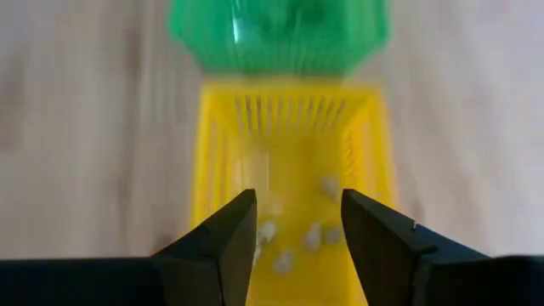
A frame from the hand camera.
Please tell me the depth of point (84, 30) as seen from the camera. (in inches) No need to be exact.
10 in.

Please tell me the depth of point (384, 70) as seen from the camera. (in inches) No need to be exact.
10 in.

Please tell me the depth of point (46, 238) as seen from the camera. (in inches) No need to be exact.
8 in.

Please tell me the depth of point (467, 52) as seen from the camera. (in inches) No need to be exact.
10 in.

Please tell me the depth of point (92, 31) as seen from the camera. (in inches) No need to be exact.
10 in.

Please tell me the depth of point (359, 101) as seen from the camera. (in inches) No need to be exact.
7 in.

